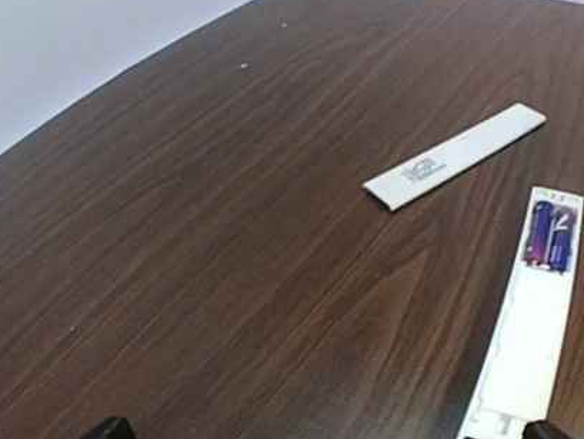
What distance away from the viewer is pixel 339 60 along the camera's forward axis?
17.56 inches

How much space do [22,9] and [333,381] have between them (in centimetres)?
50.4

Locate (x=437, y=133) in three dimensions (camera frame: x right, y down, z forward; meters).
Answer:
(0.103, -0.061, 0.327)

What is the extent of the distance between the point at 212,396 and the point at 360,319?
7.9cm

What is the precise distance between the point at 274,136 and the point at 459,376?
0.753ft

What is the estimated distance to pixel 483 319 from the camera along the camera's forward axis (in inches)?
8.30

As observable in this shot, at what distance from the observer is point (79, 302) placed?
0.879ft

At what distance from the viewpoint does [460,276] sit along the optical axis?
232 millimetres

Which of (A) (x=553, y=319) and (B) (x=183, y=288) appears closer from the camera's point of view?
(A) (x=553, y=319)

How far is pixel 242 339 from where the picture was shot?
0.230 meters

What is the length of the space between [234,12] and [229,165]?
388 millimetres

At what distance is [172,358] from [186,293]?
0.135 feet

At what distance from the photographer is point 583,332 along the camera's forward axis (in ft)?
0.629

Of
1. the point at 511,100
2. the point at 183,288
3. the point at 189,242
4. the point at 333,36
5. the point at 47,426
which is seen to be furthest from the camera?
the point at 333,36

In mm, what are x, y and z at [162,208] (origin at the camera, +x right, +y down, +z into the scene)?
(-89, -7, 321)

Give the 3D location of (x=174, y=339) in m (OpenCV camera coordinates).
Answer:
(-0.060, 0.061, 0.237)

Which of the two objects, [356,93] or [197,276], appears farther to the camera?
[356,93]

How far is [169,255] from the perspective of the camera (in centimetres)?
28.4

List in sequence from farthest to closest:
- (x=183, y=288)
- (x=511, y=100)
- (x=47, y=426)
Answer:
(x=511, y=100), (x=183, y=288), (x=47, y=426)

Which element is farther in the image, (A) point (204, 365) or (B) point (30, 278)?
(B) point (30, 278)

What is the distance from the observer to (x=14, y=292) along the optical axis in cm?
28.4

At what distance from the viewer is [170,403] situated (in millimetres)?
209

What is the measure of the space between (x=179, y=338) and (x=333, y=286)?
0.274ft
